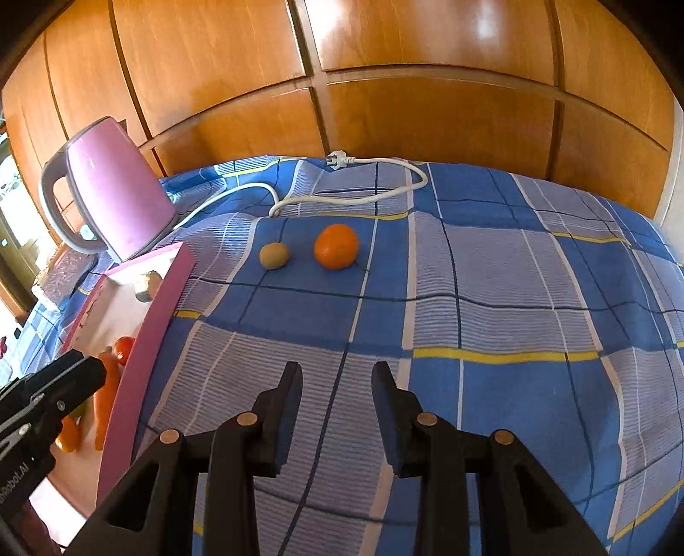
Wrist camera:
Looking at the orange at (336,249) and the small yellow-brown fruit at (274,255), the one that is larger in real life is the orange.
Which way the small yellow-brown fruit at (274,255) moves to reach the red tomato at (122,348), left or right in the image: left.
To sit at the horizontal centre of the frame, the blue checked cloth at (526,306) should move left.
